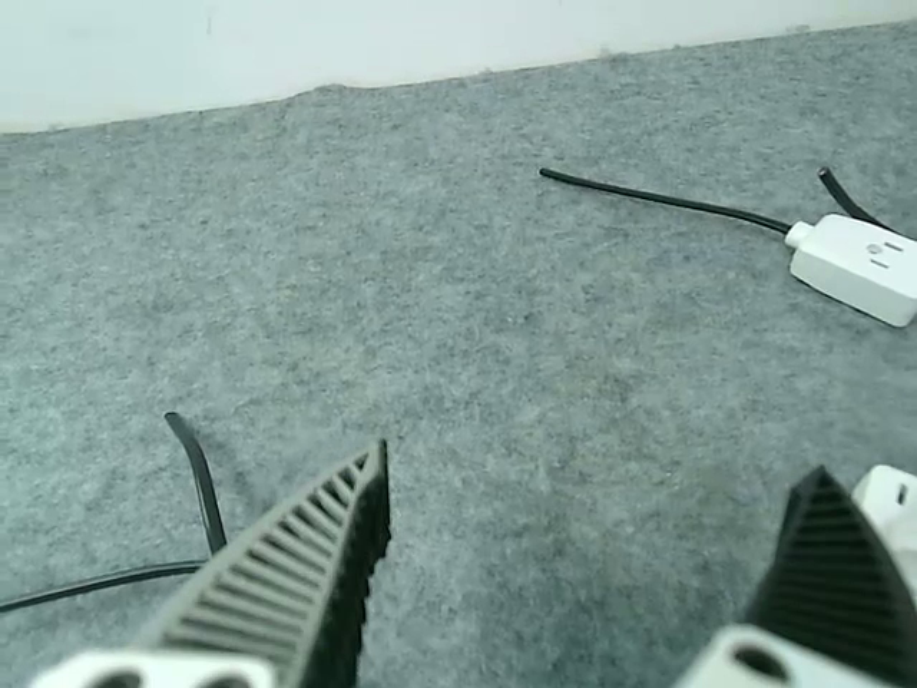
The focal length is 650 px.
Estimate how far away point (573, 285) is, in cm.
29.4
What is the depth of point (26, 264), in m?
0.346
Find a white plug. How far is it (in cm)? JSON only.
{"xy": [848, 258], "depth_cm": 26.1}
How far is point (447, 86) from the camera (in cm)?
42.0
